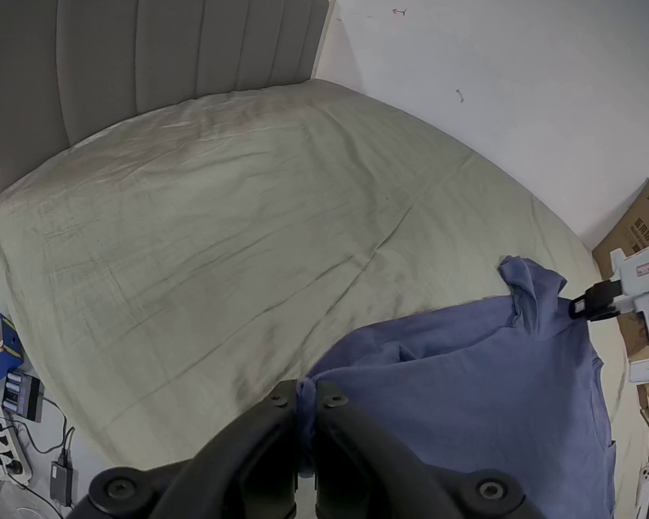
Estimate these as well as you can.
1. Tell me whether the surface at x=258, y=233 is closer to the camera than the surface at x=203, y=362.
no
2. What is the distance between the camera and the surface at x=434, y=97 in cm?
about 83.6 cm
3. How long would a straight line from the surface at x=101, y=145 to the surface at x=434, y=97 be in cm?
about 105.8 cm
4. Please tell me the depth of the surface at x=101, y=145 as seen from the camera. In cm, please.
about 30.7 cm
